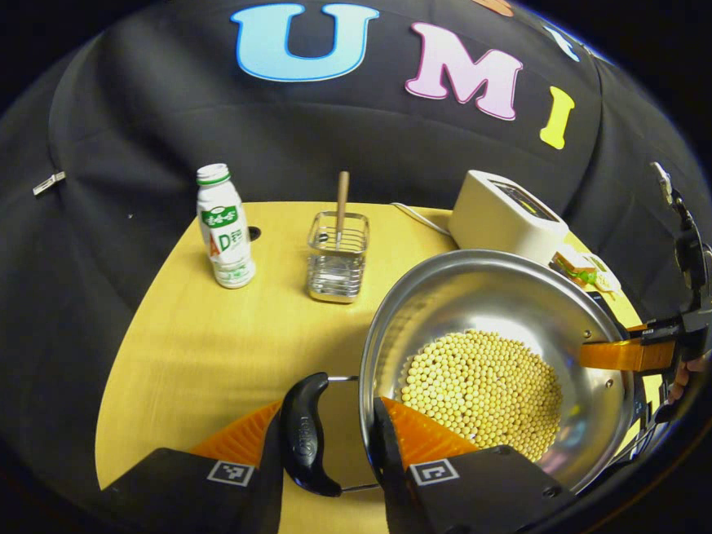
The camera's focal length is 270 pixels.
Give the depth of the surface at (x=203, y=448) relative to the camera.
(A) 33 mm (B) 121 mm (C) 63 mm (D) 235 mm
C
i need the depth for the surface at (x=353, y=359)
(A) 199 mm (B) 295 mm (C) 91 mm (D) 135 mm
B
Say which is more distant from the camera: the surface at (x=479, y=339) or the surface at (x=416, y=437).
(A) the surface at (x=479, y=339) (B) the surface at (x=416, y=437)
A
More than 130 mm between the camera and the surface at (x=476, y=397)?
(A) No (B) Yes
B
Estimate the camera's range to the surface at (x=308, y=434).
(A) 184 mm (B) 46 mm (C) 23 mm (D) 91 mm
D
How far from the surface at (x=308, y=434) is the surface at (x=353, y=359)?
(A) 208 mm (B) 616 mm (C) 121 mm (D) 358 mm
A
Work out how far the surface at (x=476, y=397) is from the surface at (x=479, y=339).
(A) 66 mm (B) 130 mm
A
